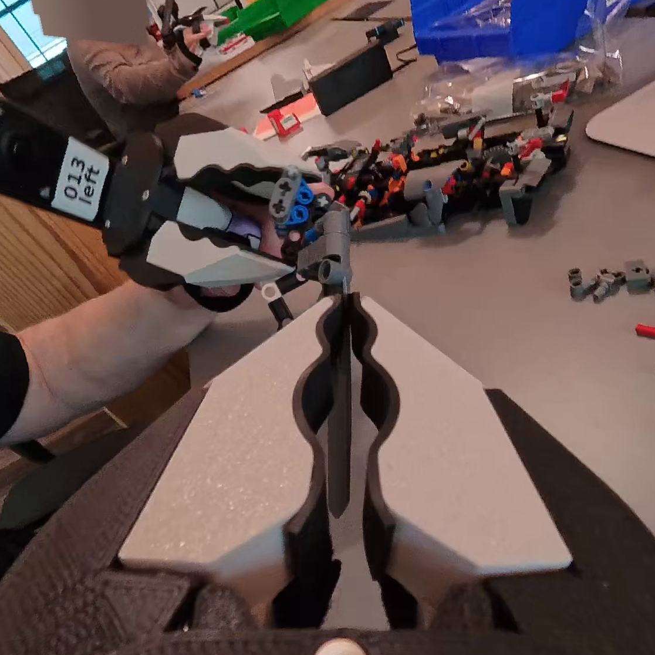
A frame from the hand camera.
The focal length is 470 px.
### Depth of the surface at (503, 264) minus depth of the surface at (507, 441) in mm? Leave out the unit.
244

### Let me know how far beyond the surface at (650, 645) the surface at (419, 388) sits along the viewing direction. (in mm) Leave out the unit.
41

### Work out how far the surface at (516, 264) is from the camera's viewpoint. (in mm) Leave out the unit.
319

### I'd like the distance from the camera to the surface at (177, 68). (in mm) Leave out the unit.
1562

